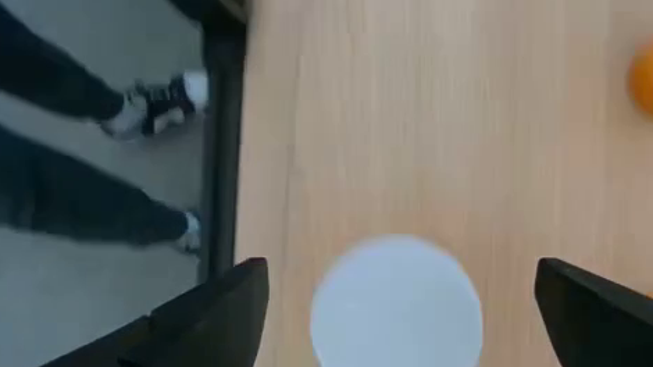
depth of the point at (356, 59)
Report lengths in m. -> 0.189
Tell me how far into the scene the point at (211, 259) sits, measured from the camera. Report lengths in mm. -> 240
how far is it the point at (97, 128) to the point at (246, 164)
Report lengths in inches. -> 40.4
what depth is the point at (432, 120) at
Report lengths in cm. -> 18.1
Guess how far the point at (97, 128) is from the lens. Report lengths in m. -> 1.124
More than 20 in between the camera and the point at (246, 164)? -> no
